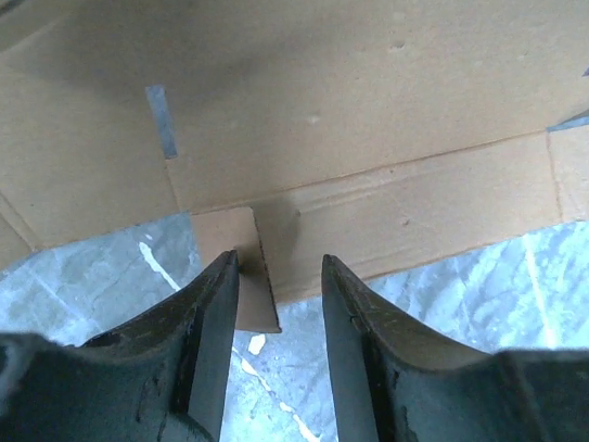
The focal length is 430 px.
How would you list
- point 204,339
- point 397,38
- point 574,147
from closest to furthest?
point 204,339
point 397,38
point 574,147

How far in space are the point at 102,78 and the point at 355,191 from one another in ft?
0.358

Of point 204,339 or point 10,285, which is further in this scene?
point 10,285

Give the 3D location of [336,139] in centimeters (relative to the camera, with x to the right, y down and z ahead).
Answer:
(1.6, -3.0, 15.8)

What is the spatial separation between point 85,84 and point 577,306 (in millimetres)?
244

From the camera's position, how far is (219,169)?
15.2 cm

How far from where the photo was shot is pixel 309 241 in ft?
0.593

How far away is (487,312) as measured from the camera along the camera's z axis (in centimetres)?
20.8

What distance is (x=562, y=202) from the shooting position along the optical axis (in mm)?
212

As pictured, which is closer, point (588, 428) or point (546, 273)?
point (588, 428)

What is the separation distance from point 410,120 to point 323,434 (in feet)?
0.460

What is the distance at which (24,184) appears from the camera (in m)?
0.128

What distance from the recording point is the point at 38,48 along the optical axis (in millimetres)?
98

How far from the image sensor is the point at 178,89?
119mm

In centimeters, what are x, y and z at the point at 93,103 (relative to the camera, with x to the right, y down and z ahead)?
(-5.5, -3.2, 11.4)

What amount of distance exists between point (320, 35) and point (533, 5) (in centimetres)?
7.1

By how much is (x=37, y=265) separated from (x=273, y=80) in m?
0.111

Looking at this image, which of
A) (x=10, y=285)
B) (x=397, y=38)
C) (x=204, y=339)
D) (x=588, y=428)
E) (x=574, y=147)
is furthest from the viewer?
(x=574, y=147)

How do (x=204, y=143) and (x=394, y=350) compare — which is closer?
(x=394, y=350)

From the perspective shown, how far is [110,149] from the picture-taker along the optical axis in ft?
0.421

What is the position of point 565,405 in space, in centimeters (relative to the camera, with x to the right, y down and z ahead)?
(2.0, 1.4, 3.3)

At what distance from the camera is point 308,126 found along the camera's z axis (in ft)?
0.484

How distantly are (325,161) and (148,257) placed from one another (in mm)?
79
